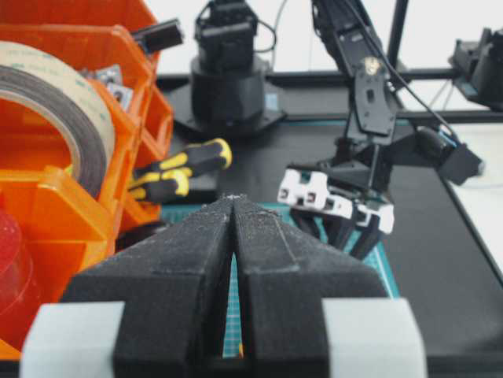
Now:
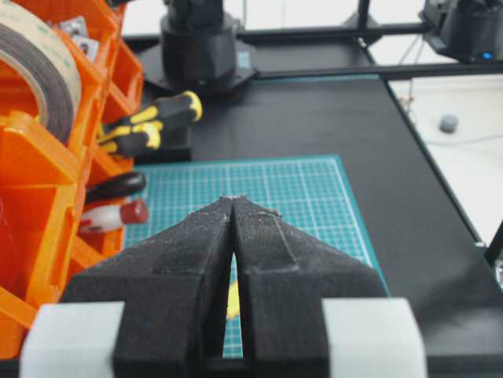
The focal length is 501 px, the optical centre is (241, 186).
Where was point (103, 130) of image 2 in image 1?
[132, 176]
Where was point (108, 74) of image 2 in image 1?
[140, 122]
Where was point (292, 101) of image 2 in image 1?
[320, 145]
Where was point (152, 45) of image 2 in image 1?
[182, 84]
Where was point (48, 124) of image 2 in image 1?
[80, 178]
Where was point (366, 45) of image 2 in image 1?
[395, 89]
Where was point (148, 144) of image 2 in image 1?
[177, 191]
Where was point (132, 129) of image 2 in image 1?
[161, 176]
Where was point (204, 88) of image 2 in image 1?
[232, 130]
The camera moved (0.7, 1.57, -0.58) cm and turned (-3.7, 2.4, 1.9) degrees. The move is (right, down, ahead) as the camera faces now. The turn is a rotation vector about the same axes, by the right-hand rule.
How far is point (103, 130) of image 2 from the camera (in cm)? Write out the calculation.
In image 1: (132, 176)
Lens distortion: small
With the camera's turn undone = (132, 176) rotated by (3.7, -2.4, -1.9) degrees = (109, 147)
Shift in y = 147 − 130 = 17 px
Pixels from centre = 147 − 186 = -39 px
Depth = (focal length × move down − pixels from centre × move ahead) / shift = (501 × 1.57 − (-39) × (-0.58)) / 17 = (786.57 − 22.62) / 17 = 763.95 / 17 = 44.9 cm
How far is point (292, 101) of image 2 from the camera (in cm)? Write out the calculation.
In image 1: (320, 145)
Lens distortion: small
With the camera's turn undone = (320, 145) rotated by (3.7, -2.4, -1.9) degrees = (297, 110)
Shift in y = 110 − 101 = 9 px, too small to triangulate
Depth by eye ≈ 79.9 cm
